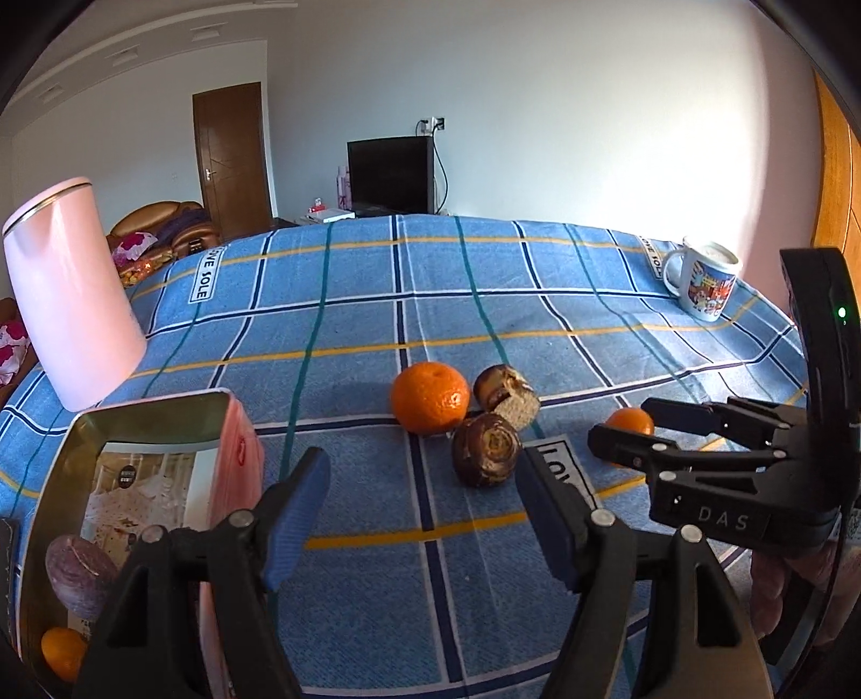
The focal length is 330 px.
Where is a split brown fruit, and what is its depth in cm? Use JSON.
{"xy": [506, 389], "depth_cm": 18.6}
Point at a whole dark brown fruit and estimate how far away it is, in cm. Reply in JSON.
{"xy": [486, 449], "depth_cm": 16.1}
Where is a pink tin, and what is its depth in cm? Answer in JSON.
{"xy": [236, 447], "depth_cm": 14.3}
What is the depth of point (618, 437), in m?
0.139
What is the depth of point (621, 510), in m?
0.148
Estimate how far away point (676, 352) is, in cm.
26.1
